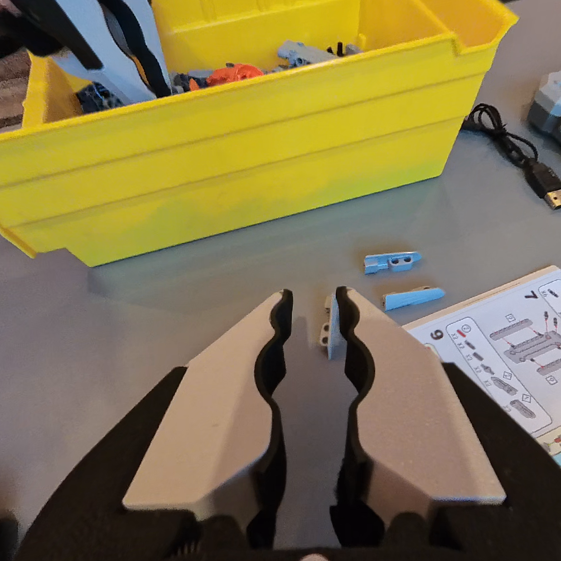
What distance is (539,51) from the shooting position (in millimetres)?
360

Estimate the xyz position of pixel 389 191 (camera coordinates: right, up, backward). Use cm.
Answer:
(8.5, 6.5, -27.8)

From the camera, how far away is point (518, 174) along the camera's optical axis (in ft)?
0.885

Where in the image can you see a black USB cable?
(516, 152)

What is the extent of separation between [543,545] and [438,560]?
19 millimetres

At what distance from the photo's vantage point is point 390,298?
0.688ft

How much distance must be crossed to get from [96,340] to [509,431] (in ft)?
0.761

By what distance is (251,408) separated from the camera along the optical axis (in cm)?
8.0

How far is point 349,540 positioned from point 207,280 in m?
0.174

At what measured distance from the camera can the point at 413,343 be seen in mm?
97

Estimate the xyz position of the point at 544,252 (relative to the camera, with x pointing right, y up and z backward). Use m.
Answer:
(0.176, 0.017, -0.226)

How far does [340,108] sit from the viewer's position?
8.29 inches

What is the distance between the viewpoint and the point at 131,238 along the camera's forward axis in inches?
10.04

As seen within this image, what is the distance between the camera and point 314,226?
0.876 feet

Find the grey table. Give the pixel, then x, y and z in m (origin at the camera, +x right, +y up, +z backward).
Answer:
(3, 360), at (-0.165, -0.051, -0.237)

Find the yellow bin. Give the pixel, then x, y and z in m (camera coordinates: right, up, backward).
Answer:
(215, 171), at (-0.035, 0.060, -0.226)
